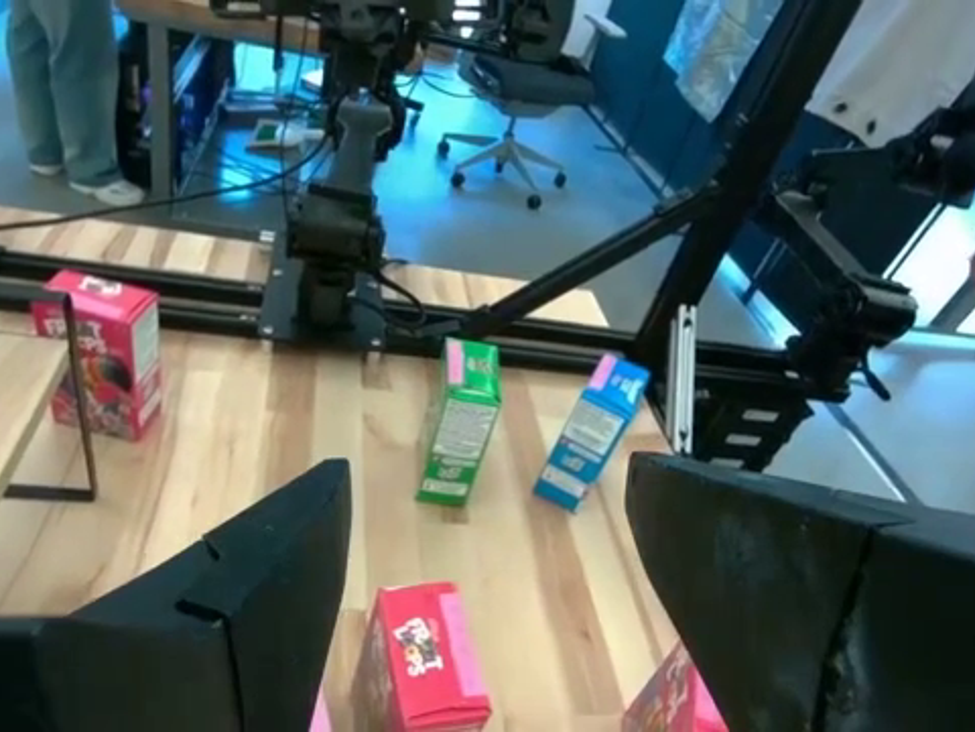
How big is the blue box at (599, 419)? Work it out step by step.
Real span ≈ 13.8 cm
Opposite edges: (555, 500), (631, 363)
Span in pixels = √((631 - 555)² + (500 - 363)²) = 157 px
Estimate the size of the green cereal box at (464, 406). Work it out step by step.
Real span ≈ 13.8 cm
Opposite edges: (443, 502), (479, 341)
Span in pixels = √((479 - 443)² + (502 - 341)²) = 165 px
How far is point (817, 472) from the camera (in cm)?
246.4
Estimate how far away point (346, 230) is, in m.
0.609
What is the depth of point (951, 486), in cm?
252.4
